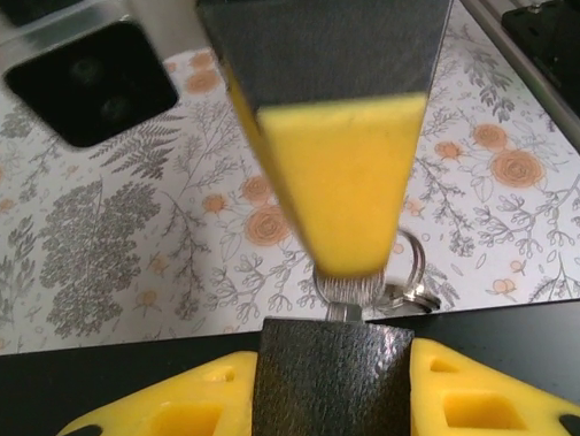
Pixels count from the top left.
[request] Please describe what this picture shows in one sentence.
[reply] The picture shows a close view of yellow and black gripper parts, with a metal ring nearby, above a surface printed with flowers and leaves.
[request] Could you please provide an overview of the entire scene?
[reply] Yellow and black gripper parts occupy the middle and bottom of the view, with a shiny metal ring beside them. Behind them is a pale surface decorated with grey foliage and orange flowers. A dark object with rounded corners appears at the upper left, and another dark item is partly visible at the upper right.
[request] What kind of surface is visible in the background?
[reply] A pale surface with a floral print
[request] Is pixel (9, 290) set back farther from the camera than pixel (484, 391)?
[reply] Yes.
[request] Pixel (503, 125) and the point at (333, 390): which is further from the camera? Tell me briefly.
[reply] Pixel (503, 125), it's more distant.
